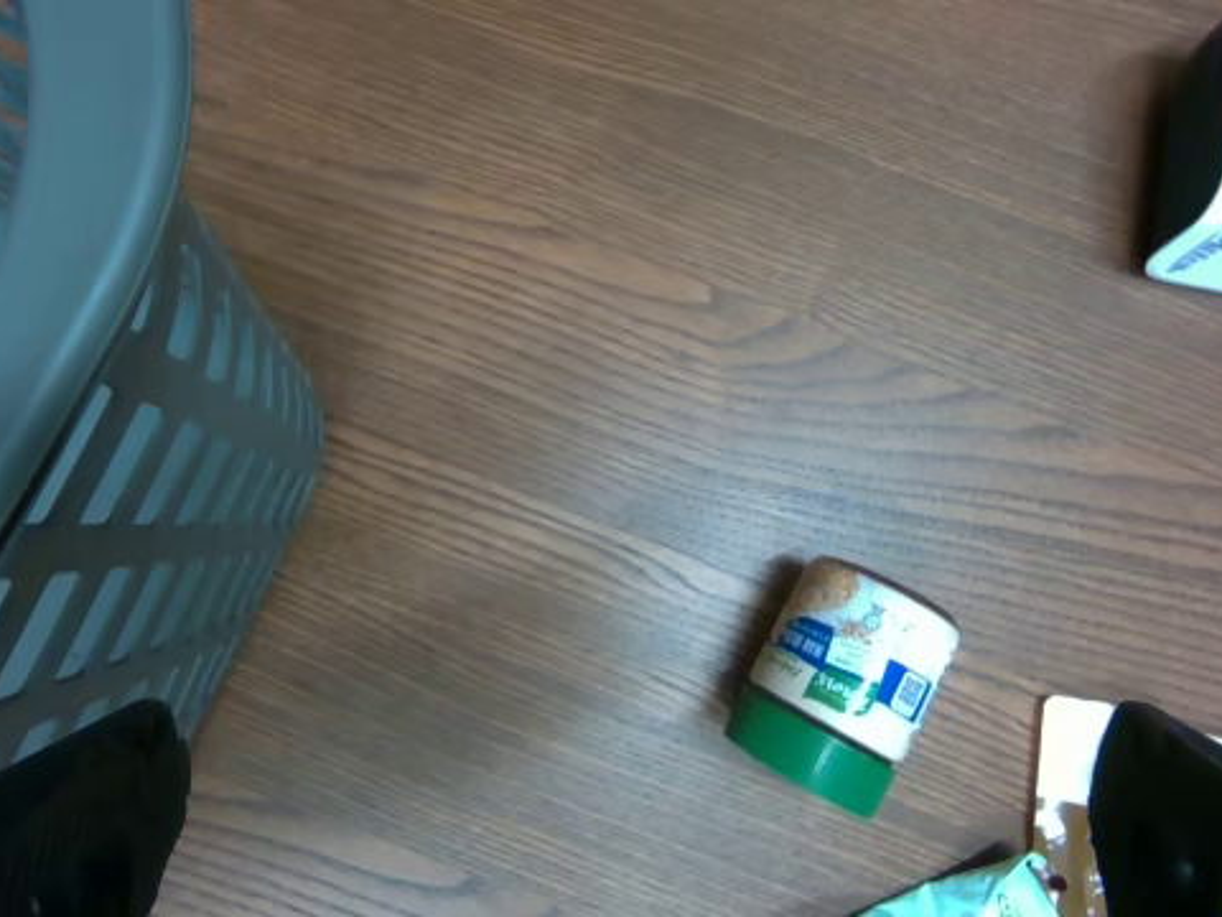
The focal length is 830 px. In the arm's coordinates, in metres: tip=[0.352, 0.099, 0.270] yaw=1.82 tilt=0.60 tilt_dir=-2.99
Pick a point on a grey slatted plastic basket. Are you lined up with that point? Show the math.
Grey slatted plastic basket: at (52, 411)
Spot straight below the gripper: (558, 621)
Offset right in the image ≈ -0.065 m
Offset up in the image ≈ 0.039 m
Image right, in the arm's axes = (cos(yaw), sin(yaw)) = (cos(1.82), sin(1.82)) = (-0.247, 0.969)
Image up, in the arm's axes = (-sin(yaw), cos(yaw)) = (-0.969, -0.247)
Move = offset right × image right + offset up × image up = -0.065 × (-0.247, 0.969) + 0.039 × (-0.969, -0.247) = (-0.022, -0.073) m
New position = tip + move = (0.352, 0.099) + (-0.022, -0.073) = (0.330, 0.026) m
Distance to move = √((-0.022)² + (-0.073)²) = 0.076 m
Lined up (within 0.02 m)? 0.076 ≥ 0.02, so no
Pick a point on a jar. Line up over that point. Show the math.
Jar: at (838, 689)
Spot straight below the gripper: (558, 621)
Offset right in the image ≈ 0.103 m
Offset up in the image ≈ -0.020 m
Image right, in the arm's axes = (cos(yaw), sin(yaw)) = (cos(1.82), sin(1.82)) = (-0.247, 0.969)
Image up, in the arm's axes = (-sin(yaw), cos(yaw)) = (-0.969, -0.247)
Move = offset right × image right + offset up × image up = 0.103 × (-0.247, 0.969) + (-0.020) × (-0.969, -0.247) = (-0.006, 0.105) m
New position = tip + move = (0.352, 0.099) + (-0.006, 0.105) = (0.346, 0.204) m
Distance to move = √((-0.006)² + 0.105²) = 0.105 m
Lined up already (within 0.02 m)? 0.105 ≥ 0.02, so no
